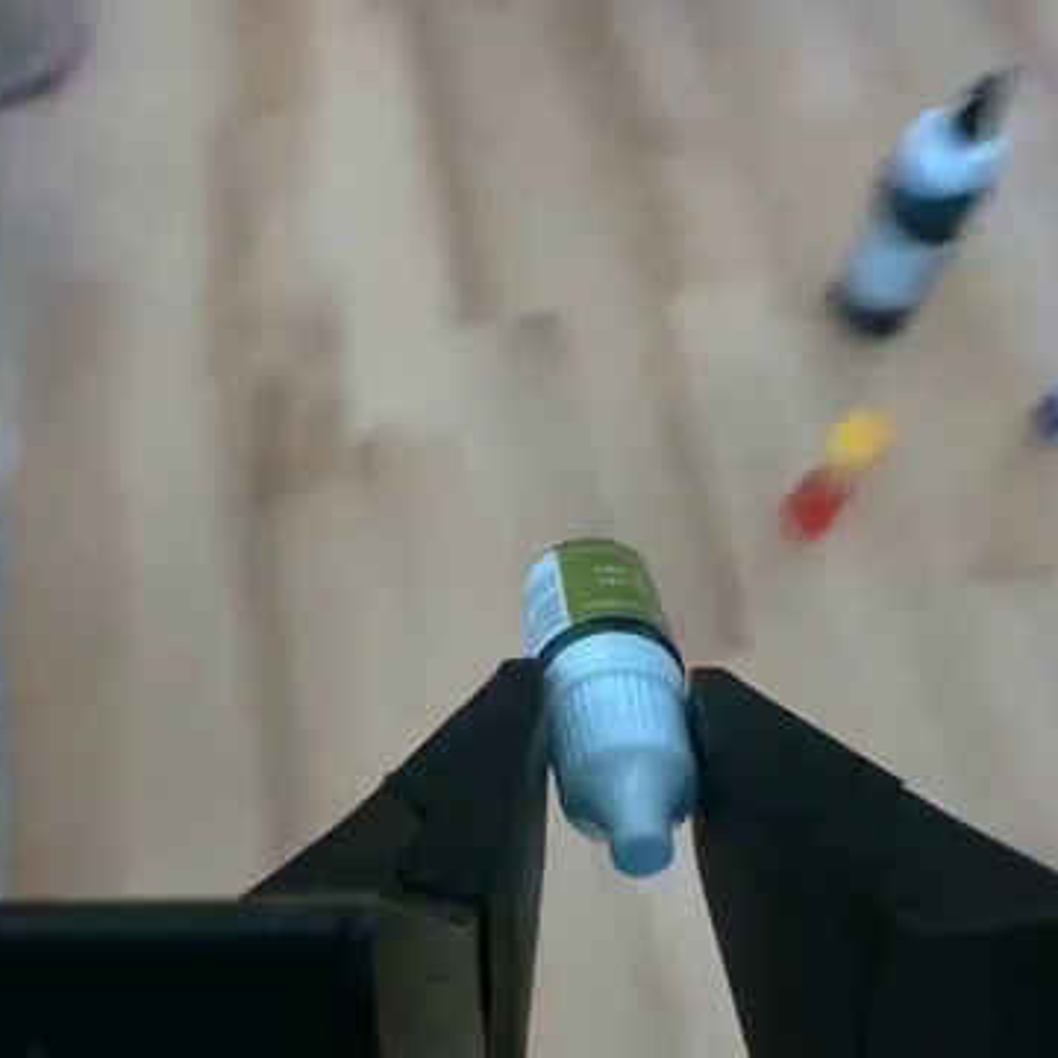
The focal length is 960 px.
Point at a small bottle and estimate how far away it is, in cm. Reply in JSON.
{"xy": [953, 145], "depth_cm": 30.8}
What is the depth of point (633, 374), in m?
0.384
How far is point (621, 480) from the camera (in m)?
0.366
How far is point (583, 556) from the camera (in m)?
0.122
